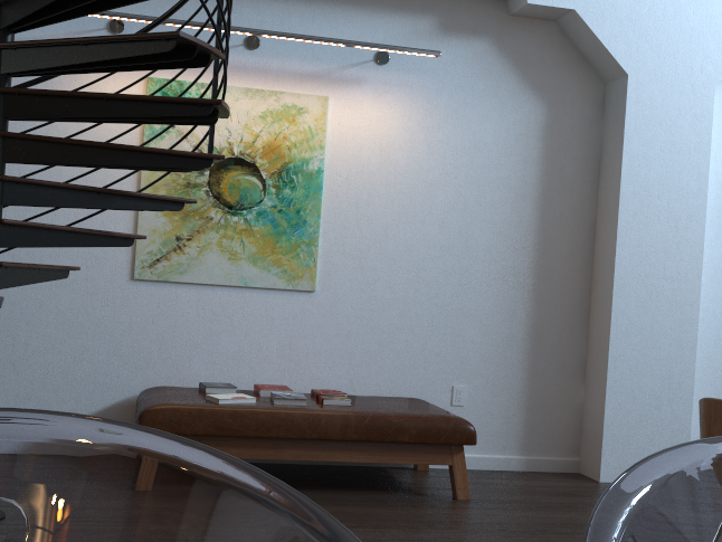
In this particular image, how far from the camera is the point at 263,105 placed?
236 inches

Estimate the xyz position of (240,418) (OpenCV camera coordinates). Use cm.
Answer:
(-62, 76, 508)

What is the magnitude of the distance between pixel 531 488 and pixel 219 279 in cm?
222

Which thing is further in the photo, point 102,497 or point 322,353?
point 322,353

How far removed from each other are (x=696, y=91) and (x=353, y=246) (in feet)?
7.82

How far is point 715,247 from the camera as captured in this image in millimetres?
6671

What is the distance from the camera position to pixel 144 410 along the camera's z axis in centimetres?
500

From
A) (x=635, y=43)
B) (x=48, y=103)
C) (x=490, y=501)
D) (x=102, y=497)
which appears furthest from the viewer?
(x=635, y=43)

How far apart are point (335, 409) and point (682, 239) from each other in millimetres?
2561

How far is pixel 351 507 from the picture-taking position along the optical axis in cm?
496

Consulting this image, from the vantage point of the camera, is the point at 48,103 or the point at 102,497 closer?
the point at 102,497

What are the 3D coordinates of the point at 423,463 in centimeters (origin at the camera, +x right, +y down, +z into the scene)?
(33, 104, 533)

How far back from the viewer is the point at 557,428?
21.1 feet

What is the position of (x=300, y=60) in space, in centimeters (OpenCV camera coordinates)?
(-37, -128, 606)

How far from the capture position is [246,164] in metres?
5.98

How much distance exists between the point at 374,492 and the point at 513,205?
2.10m

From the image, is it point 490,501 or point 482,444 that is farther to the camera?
point 482,444

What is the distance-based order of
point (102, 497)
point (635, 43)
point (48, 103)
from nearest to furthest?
1. point (102, 497)
2. point (48, 103)
3. point (635, 43)

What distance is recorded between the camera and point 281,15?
238 inches

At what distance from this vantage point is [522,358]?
251 inches

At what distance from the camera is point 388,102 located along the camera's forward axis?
6.18m

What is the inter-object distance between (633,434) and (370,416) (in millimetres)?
1931

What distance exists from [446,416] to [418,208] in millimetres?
1463
